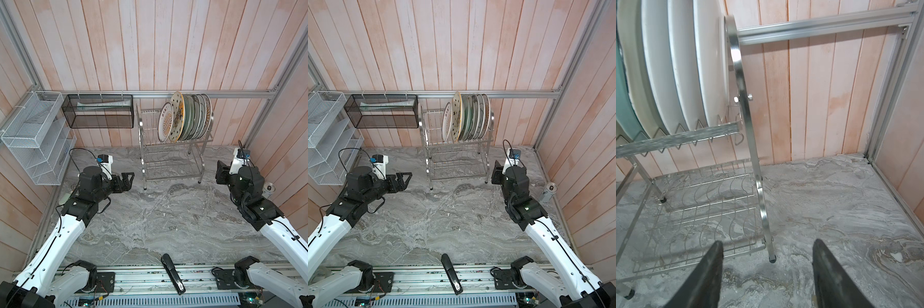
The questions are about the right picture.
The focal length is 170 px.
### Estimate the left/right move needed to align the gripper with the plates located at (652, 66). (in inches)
Left: 4.2 in

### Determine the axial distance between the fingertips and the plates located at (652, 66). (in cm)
~12.1 cm

